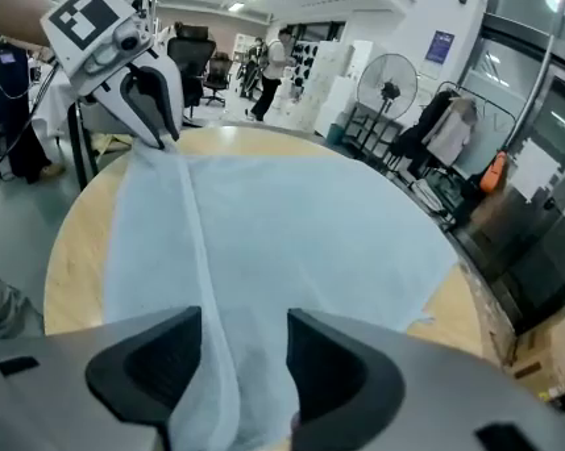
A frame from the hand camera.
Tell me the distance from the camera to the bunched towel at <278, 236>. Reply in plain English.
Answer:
The bunched towel at <278, 236> is at a depth of 8.4 inches.
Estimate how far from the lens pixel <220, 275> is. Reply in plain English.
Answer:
In this image, the depth of pixel <220, 275> is roughly 6.2 inches.
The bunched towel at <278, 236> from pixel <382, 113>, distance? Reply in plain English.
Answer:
The estimated distance from pixel <382, 113> to the bunched towel at <278, 236> is 107.3 inches.
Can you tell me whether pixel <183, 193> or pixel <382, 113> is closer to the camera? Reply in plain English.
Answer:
When pixel <183, 193> and pixel <382, 113> are compared by distance to the camera, the closer is pixel <183, 193>.
